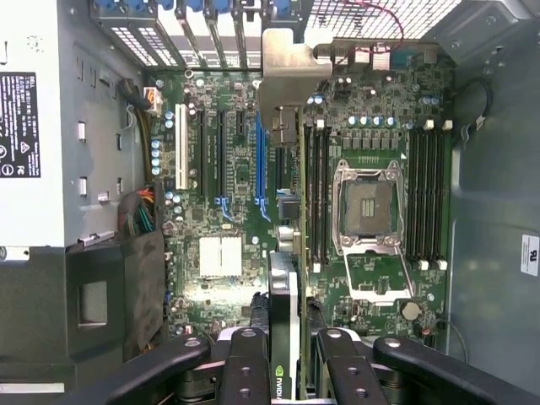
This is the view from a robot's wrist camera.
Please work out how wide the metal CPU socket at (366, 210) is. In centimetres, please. About 5.2 cm
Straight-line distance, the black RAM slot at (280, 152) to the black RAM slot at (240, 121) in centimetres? About 5.2 cm
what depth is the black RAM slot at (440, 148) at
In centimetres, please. About 35.4 cm
